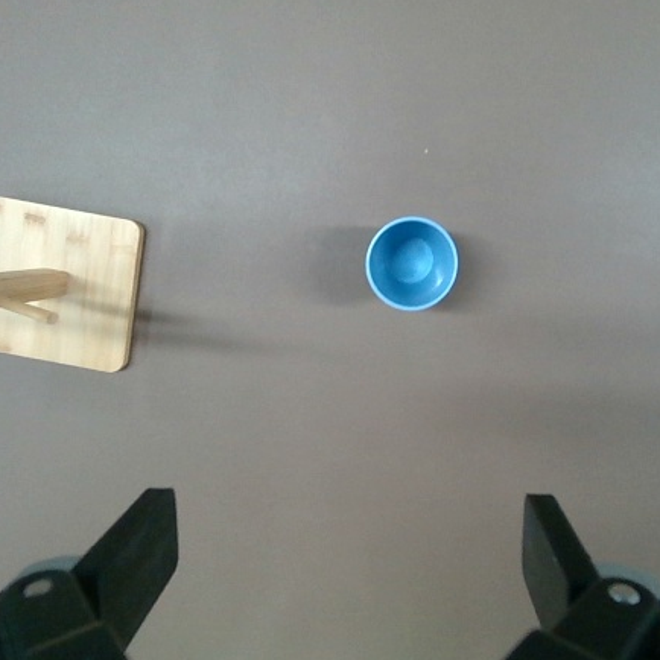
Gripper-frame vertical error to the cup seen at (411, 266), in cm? up 6.2
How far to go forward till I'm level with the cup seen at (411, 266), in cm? 43.1
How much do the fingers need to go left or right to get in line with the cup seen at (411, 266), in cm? right 3.3
